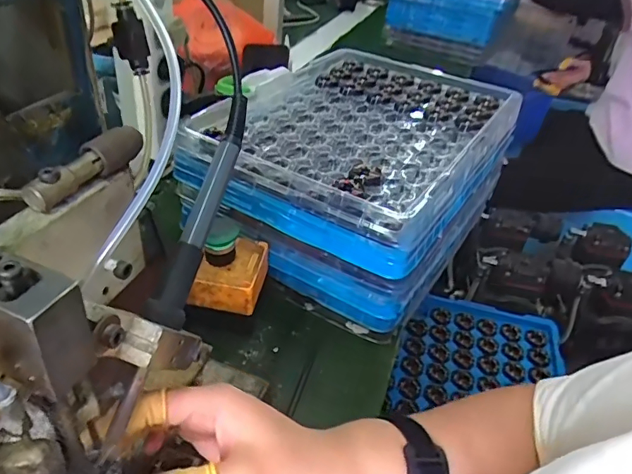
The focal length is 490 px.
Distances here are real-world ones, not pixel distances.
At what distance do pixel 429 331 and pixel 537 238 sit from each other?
392 millimetres

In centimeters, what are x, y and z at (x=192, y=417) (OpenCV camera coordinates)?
(-6.8, 10.0, 27.0)

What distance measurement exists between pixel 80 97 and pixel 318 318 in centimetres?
31.5

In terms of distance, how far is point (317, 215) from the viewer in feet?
1.466

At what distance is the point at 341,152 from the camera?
0.523 m

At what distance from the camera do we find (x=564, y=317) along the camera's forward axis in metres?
1.070

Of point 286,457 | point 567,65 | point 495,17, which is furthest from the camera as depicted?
point 567,65

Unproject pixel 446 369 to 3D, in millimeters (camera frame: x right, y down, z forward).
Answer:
(198, 201, 760)

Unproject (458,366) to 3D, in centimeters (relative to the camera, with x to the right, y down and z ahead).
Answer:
(21.7, 19.8, 76.4)

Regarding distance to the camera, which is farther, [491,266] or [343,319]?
[491,266]

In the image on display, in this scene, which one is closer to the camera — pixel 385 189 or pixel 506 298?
pixel 385 189

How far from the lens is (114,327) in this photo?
0.699 ft

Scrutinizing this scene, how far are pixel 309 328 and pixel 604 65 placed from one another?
1376 millimetres

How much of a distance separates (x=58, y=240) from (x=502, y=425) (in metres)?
0.322

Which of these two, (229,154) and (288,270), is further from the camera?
(288,270)

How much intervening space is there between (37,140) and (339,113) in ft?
1.330

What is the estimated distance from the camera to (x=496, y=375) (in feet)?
2.490

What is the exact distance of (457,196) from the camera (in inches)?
20.08

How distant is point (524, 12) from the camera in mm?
1326

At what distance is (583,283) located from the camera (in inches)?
36.83

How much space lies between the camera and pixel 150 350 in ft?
0.751

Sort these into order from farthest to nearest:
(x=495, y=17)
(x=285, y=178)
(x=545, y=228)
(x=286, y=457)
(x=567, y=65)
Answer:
(x=567, y=65), (x=495, y=17), (x=545, y=228), (x=285, y=178), (x=286, y=457)

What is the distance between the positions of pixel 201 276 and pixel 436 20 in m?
1.021
